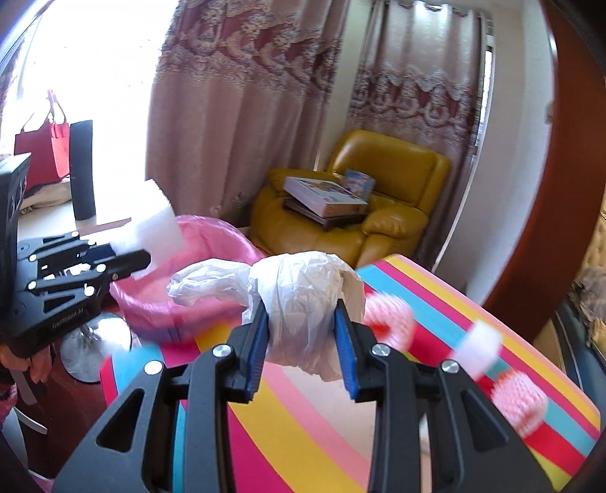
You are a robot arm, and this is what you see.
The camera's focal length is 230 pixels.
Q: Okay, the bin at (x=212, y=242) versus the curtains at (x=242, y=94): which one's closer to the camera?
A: Out of the bin at (x=212, y=242) and the curtains at (x=242, y=94), closest to the camera is the bin.
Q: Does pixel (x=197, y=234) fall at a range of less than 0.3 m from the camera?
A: Nope.
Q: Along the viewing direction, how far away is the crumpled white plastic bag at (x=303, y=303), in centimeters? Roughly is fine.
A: The distance between the lens and the crumpled white plastic bag at (x=303, y=303) is 11 cm.
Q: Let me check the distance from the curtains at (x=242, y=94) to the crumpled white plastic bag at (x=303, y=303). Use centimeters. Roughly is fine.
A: In the real scene, the curtains at (x=242, y=94) and the crumpled white plastic bag at (x=303, y=303) are separated by 122 cm, point to point.
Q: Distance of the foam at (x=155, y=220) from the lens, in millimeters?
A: Along the camera's viewing axis, the foam at (x=155, y=220) is 161 mm out.
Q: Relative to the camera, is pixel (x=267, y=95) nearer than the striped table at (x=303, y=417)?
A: Nope.
